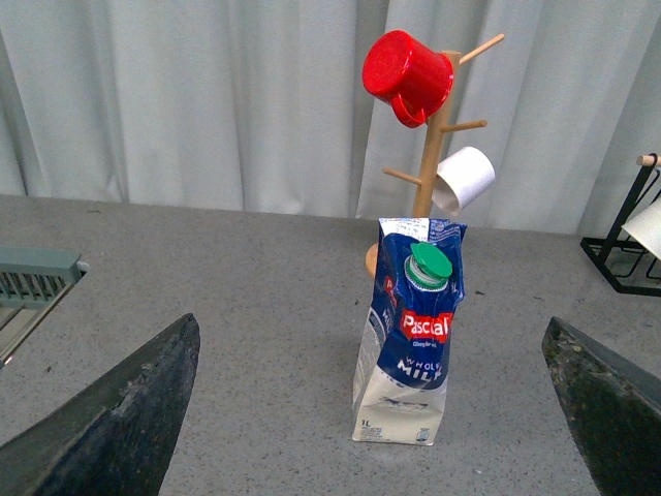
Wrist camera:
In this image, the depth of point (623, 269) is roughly 0.625 metres.
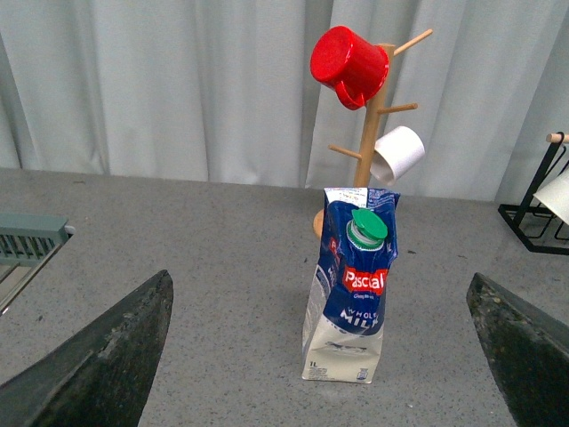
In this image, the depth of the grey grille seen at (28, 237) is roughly 0.566 metres.
